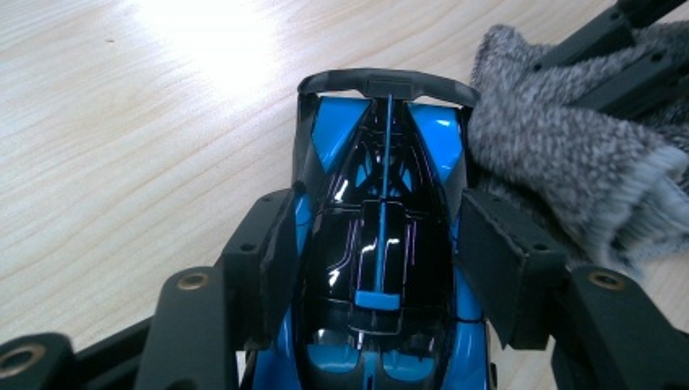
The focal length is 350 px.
Say the depth of the cloth at (561, 153). In centimetres, please. -> 11
Determine whether pixel (262, 174) is positioned at a distance of less than 21 cm from the camera. Write 1 for yes and 0 for no. -> 1
Camera-to-pixel (285, 86) range? In centimetres, please. -> 18
Which of these is closer to the viewer: pixel (416, 254) or pixel (31, 265)? -> pixel (416, 254)
Give the depth of pixel (171, 21) relative to the camera. In centimetres, please. -> 20
What's the camera depth reading for pixel (213, 241)? In centimetres, please. -> 14
Where along the depth axis is pixel (574, 138), counting from the camera? In centimetres, please. -> 10
